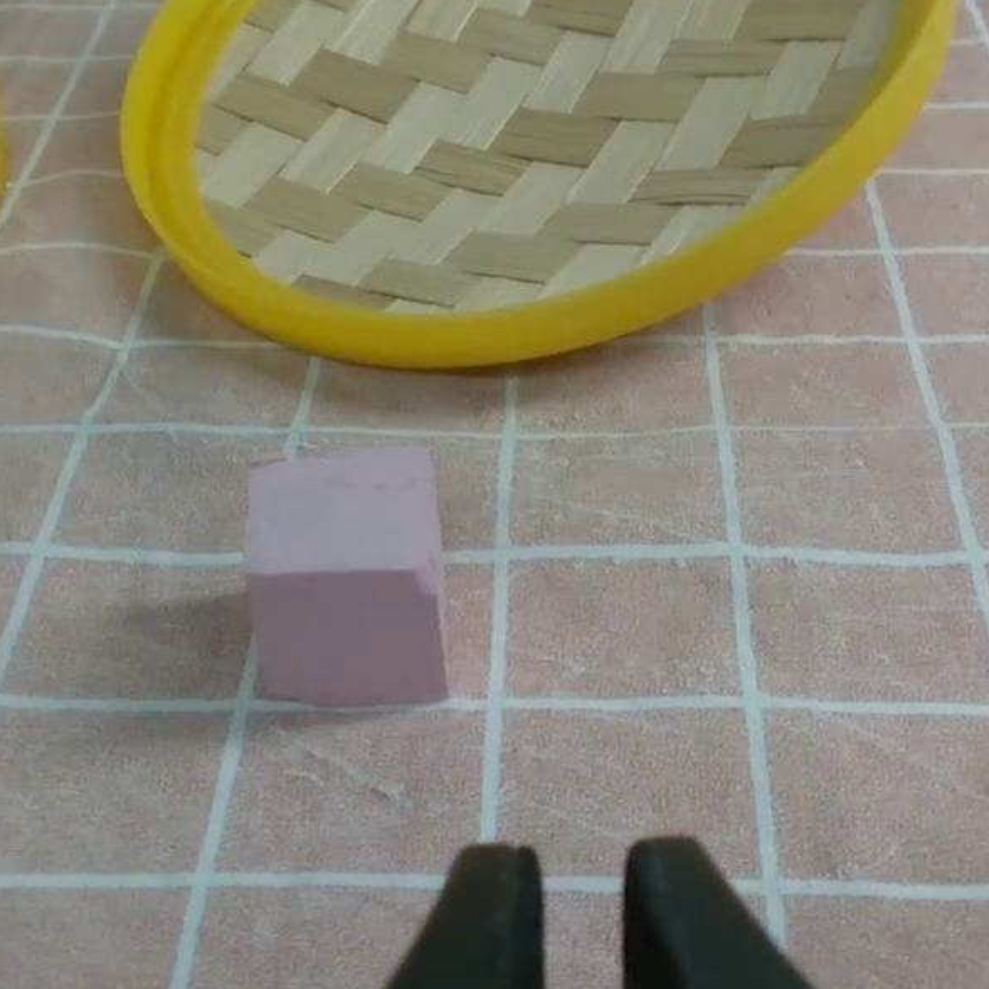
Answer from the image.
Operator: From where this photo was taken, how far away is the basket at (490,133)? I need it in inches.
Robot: 16.7 in or so.
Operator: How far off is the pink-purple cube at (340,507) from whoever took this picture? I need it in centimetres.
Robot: It's about 28.1 cm away.
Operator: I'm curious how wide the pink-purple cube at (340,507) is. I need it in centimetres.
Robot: My estimate is 3.5 cm.
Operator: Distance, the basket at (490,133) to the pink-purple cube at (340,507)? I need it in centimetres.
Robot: approx 18.2 cm
